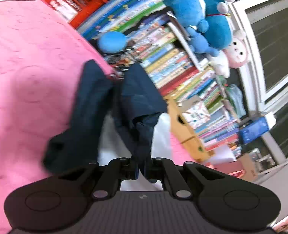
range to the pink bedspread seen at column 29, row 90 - 13 centimeters
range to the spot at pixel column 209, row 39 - 40 centimeters
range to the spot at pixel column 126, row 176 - 9 centimeters
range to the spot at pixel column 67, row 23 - 27 centimeters
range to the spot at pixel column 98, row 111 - 20 centimeters
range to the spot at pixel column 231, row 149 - 67 centimeters
